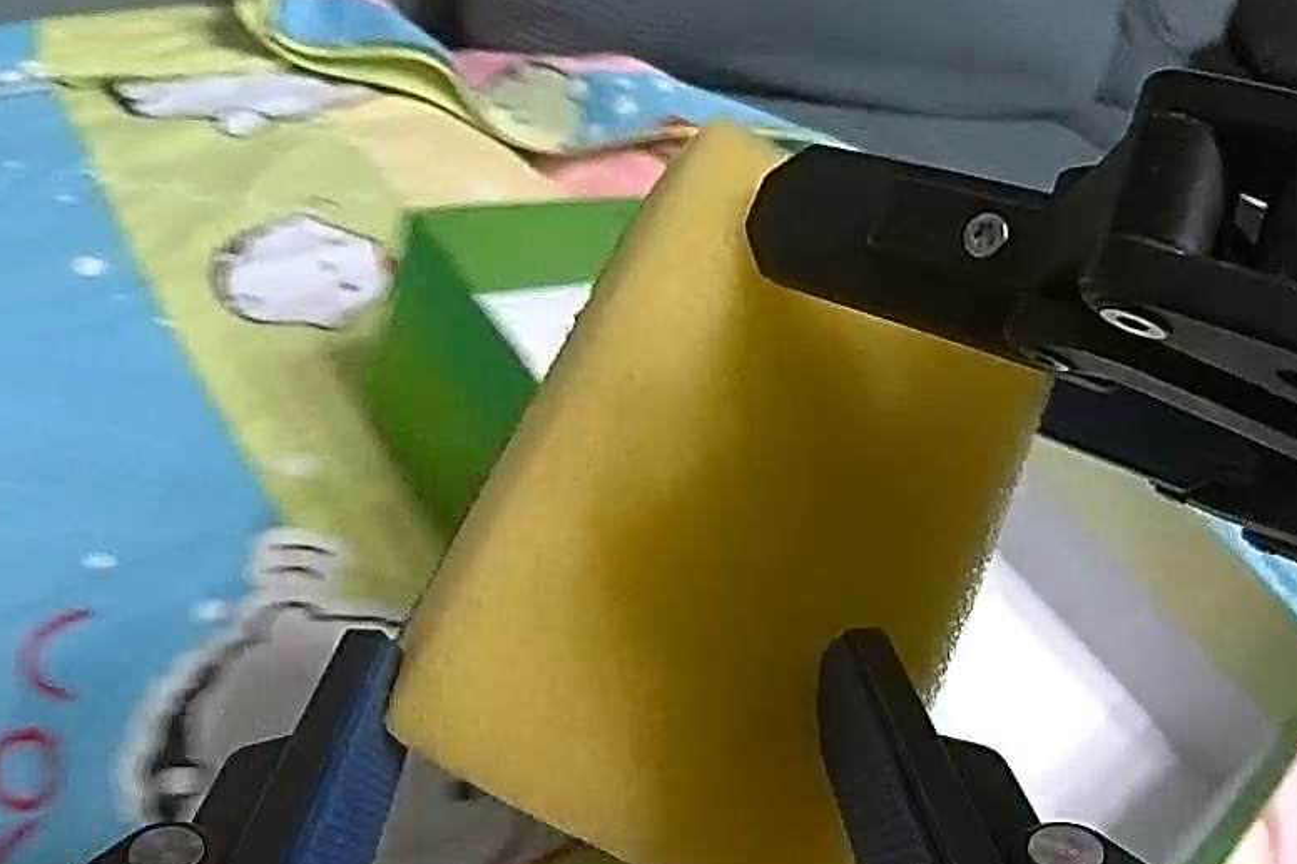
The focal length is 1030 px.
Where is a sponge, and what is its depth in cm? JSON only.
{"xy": [742, 470], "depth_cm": 12.3}
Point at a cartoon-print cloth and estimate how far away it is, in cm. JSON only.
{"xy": [19, 311], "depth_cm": 33.6}
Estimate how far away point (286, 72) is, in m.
0.533
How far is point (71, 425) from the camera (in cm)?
30.1
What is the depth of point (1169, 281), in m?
0.066
